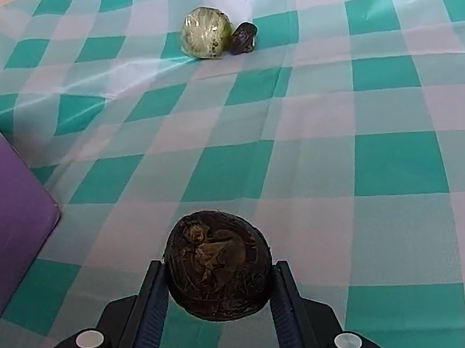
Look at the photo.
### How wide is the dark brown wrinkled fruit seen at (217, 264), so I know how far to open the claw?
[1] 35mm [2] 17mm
1

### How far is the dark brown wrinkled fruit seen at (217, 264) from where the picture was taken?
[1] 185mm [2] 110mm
2

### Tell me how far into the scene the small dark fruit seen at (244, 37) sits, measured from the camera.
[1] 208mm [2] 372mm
2

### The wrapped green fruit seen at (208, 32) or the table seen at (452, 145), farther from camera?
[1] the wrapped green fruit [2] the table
1

